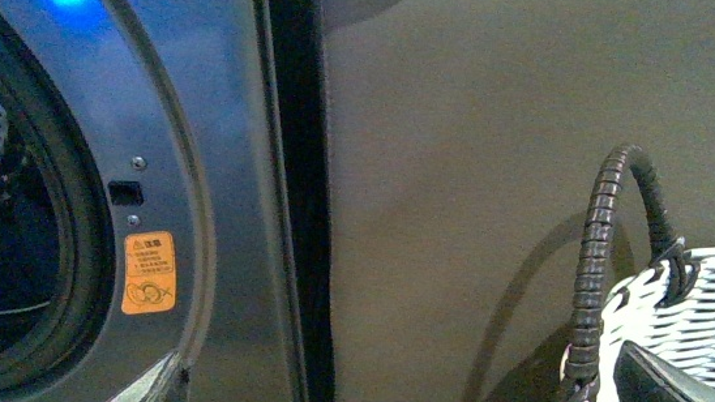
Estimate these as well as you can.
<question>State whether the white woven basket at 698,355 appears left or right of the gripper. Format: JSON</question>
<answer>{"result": "right"}</answer>
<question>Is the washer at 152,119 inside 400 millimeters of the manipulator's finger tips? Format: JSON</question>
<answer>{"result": true}</answer>
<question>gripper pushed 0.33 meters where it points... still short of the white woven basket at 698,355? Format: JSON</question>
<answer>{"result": false}</answer>
